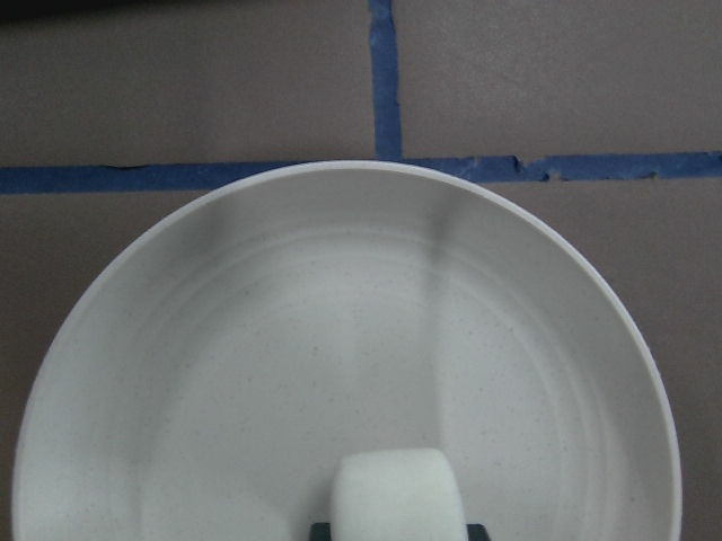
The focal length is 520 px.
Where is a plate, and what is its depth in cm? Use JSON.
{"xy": [322, 312], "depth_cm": 18.4}
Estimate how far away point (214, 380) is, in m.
0.18
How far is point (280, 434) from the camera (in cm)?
18.0
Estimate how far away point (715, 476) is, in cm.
18.9
